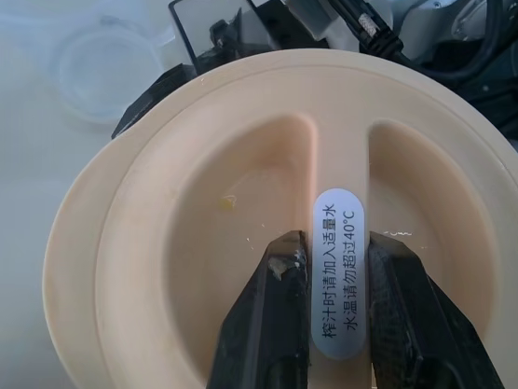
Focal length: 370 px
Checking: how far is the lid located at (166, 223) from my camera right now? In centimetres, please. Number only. 10.0
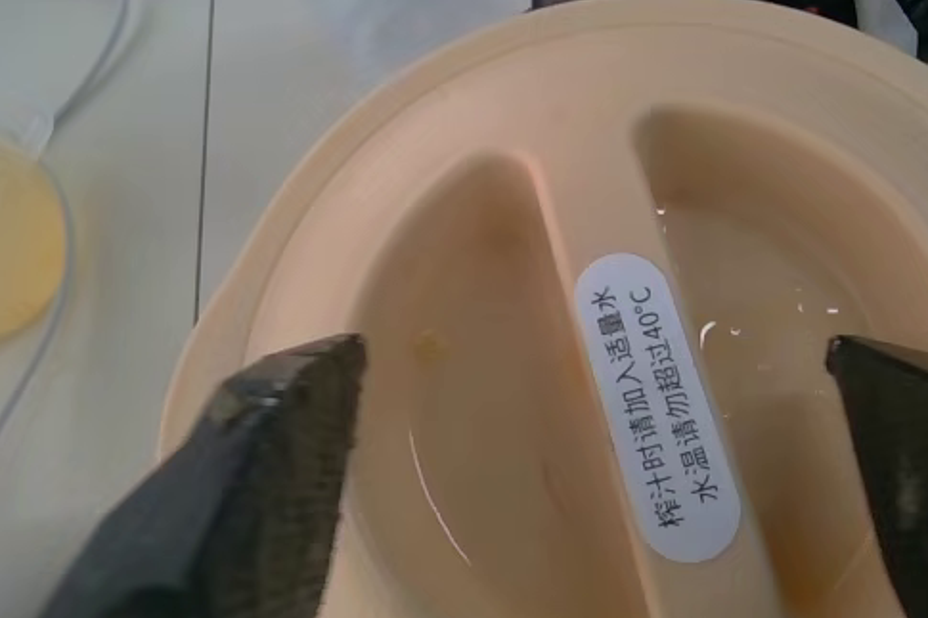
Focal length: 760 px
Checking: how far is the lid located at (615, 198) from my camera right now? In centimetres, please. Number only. 11.0
